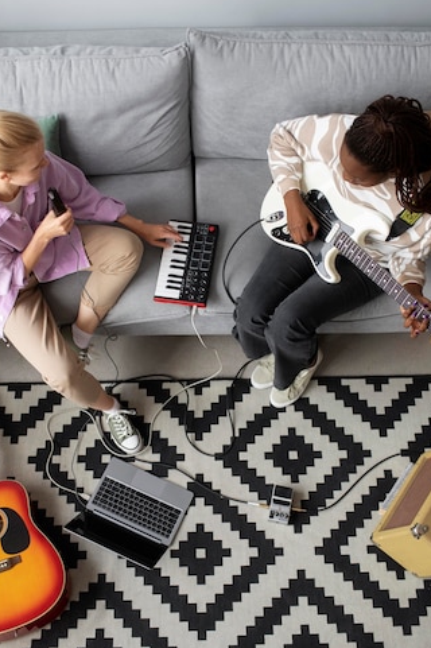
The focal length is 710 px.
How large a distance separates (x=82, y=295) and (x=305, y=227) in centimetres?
70

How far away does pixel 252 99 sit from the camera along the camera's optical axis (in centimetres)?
217

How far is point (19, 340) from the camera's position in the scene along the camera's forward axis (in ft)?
6.91

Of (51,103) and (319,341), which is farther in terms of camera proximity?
(319,341)

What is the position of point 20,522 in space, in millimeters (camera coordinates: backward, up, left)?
(-2192, -620, 610)

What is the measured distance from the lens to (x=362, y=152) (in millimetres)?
1769

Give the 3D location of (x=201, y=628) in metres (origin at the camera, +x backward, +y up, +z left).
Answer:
(-2.16, -0.94, 0.04)

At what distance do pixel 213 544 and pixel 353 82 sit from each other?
150cm

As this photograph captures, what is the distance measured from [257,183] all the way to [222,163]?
0.48 ft

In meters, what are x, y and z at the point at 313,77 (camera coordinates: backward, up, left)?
(-2.14, 0.74, -0.29)

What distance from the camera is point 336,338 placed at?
2569mm

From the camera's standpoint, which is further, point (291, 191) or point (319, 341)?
point (319, 341)

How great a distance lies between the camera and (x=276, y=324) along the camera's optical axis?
215 centimetres

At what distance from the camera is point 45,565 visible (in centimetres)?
213

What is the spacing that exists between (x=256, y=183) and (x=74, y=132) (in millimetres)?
605

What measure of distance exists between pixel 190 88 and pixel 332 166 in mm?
533

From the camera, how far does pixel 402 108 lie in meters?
1.77

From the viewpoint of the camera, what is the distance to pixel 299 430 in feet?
7.95

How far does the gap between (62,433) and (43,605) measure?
0.58 metres

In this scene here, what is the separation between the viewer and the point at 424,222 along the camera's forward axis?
1.95 metres
